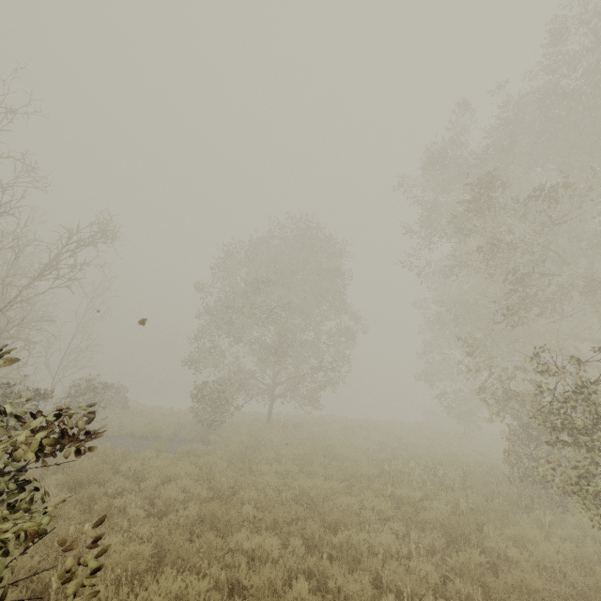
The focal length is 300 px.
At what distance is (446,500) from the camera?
25.0 feet

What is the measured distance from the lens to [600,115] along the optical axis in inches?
465

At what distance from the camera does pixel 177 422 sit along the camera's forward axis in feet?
60.4

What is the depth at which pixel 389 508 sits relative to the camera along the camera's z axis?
693cm

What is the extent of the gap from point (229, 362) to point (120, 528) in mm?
15732

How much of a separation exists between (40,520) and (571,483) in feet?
23.2

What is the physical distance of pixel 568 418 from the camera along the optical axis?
5145mm

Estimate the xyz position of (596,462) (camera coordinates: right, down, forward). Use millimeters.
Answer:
(4860, 2657, 4930)

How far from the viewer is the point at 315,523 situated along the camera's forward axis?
628 centimetres

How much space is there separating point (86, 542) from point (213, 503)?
2.16 metres

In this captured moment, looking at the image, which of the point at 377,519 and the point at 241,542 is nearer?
the point at 241,542

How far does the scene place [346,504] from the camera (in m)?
7.05

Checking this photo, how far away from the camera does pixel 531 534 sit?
5.92 metres

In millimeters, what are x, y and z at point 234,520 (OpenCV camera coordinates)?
(-1314, 4371, 5965)

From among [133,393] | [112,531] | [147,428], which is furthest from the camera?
[133,393]

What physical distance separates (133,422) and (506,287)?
23640 mm

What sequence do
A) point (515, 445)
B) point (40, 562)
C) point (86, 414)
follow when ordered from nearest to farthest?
point (86, 414), point (40, 562), point (515, 445)

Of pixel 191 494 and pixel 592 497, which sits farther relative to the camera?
pixel 191 494

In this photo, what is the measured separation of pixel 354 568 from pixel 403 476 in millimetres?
5493

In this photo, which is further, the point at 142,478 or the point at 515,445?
the point at 515,445

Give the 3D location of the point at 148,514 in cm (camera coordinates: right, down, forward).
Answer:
(-333, 468, 659)

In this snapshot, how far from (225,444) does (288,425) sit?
7.26 metres

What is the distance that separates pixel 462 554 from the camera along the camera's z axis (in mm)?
4934
